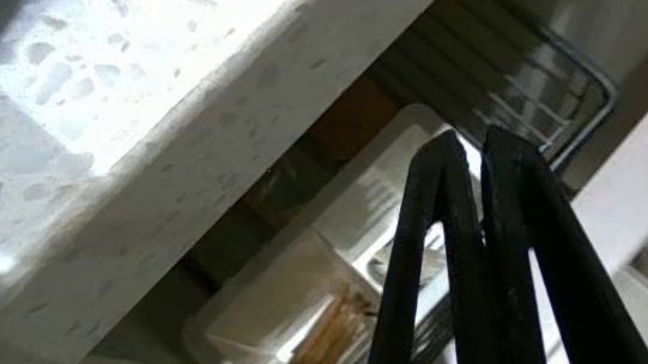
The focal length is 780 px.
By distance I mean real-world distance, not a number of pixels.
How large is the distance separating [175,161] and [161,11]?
24 millimetres

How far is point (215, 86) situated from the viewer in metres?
0.125

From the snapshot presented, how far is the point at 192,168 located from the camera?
135mm

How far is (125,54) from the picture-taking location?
4.97 inches

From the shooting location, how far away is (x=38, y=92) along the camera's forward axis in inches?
4.99

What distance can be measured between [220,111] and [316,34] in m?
0.021

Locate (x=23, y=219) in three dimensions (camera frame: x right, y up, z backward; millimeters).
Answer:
(-44, -6, -122)

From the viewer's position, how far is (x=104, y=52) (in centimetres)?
12.7

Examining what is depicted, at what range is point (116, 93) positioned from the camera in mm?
125

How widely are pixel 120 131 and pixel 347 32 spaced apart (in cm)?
4.5

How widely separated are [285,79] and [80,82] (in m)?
0.033

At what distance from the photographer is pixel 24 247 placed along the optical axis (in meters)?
0.121

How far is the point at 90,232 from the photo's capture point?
12.5 centimetres

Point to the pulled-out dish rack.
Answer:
[547,89]

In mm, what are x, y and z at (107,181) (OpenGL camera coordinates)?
(-32, 0, -122)
